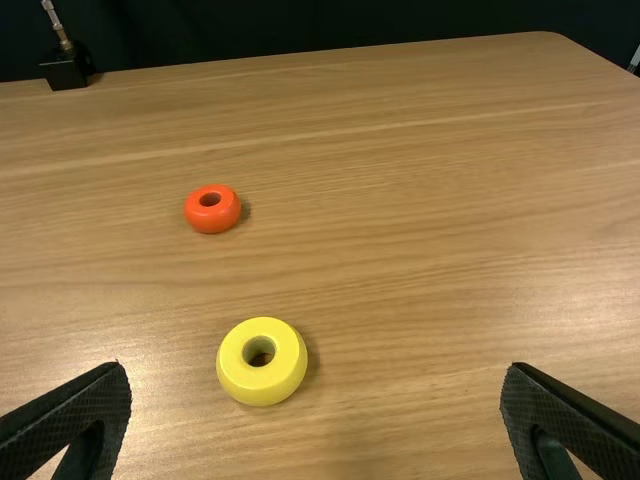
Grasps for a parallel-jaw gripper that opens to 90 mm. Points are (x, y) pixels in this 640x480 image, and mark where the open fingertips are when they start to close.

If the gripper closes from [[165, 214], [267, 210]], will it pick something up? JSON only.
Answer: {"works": true}

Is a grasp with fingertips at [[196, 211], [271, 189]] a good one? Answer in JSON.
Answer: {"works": false, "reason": "finger_hits_object"}

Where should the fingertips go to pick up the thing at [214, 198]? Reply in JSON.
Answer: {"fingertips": [[174, 225], [254, 204]]}

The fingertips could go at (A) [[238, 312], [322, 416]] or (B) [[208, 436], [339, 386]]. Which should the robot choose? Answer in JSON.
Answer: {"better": "A", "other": "slips"}

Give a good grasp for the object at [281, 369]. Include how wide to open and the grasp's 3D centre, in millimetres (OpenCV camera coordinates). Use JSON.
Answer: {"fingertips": [[201, 390], [324, 349]], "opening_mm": 71, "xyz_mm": [-27, 71, 215]}

